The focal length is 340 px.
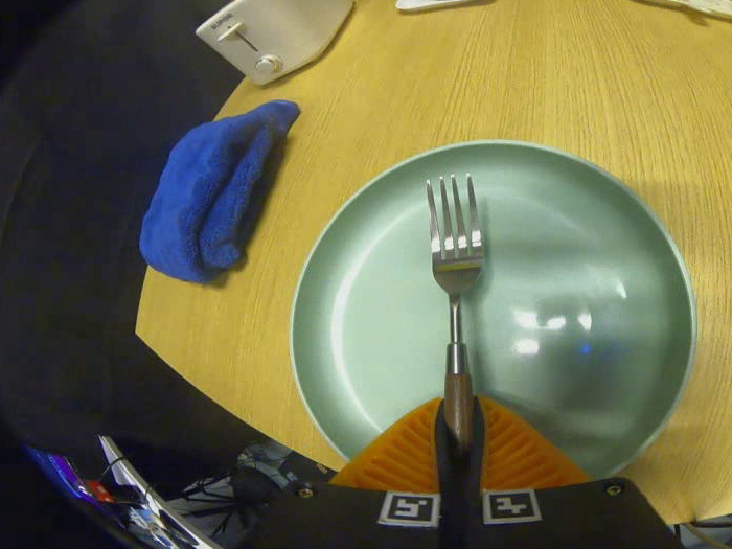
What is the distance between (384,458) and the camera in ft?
0.31

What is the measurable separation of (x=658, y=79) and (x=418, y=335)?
27.6cm

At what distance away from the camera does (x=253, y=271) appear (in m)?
0.28

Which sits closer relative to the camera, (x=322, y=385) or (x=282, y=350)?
(x=322, y=385)

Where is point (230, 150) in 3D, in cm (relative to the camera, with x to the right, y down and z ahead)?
(-12.3, -11.7, 26.1)

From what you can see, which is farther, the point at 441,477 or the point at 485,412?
the point at 485,412

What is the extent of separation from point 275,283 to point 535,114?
23.9 cm

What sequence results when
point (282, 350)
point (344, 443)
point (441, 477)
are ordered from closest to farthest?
point (441, 477) < point (344, 443) < point (282, 350)

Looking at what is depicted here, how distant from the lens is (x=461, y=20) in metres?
0.27

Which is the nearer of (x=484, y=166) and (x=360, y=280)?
(x=484, y=166)

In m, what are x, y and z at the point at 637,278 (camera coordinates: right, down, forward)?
(0.122, 0.003, 0.121)

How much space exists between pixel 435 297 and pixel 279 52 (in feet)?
1.32

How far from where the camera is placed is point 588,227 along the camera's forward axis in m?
0.14

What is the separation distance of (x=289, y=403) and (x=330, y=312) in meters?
0.09

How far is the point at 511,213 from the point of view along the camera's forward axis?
0.17 metres

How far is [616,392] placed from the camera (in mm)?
116

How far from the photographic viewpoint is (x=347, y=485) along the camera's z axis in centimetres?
8.0

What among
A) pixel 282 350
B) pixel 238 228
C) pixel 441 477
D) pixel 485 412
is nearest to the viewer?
pixel 441 477

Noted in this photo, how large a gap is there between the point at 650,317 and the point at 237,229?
0.29m

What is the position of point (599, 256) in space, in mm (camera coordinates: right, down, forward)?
(111, -10, 137)

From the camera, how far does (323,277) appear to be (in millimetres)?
206

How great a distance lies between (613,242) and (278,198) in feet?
0.87

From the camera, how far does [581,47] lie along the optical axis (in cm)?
18.5
